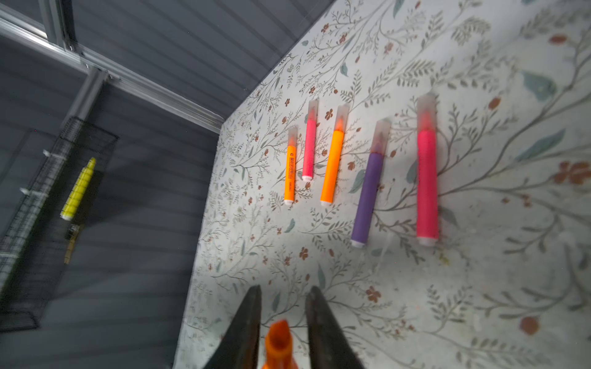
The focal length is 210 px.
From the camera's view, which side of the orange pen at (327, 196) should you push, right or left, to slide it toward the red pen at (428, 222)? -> left
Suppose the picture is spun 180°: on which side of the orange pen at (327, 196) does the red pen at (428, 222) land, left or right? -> left
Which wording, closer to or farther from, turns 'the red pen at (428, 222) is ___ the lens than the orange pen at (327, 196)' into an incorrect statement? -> farther from
